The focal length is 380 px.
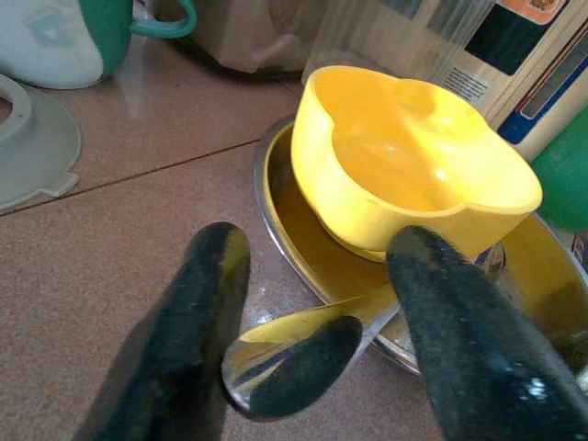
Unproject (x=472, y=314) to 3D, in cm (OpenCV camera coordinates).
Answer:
(3.0, 1.6, 6.3)

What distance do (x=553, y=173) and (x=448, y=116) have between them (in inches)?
4.65

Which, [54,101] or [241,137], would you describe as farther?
[241,137]

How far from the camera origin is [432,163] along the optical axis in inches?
7.98

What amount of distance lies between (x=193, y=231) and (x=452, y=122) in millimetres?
146

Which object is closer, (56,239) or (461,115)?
(56,239)

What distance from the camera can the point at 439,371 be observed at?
64mm

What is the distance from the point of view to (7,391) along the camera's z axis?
3.87 inches

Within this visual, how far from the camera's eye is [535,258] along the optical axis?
0.662 feet

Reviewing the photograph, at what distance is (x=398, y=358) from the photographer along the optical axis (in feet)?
0.425

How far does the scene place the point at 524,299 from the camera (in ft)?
0.643

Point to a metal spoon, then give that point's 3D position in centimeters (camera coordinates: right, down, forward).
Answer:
[302, 342], at (0.1, 2.4, 7.3)

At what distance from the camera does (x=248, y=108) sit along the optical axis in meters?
0.239

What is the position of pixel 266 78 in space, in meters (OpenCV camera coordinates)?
(-0.021, -0.102, 0.264)

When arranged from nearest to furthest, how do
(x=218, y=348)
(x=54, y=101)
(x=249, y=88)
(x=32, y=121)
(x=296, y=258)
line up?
(x=218, y=348)
(x=296, y=258)
(x=32, y=121)
(x=54, y=101)
(x=249, y=88)

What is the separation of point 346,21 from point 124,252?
0.622 feet

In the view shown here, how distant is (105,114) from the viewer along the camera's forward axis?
0.187m

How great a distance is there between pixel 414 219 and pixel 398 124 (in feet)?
0.374
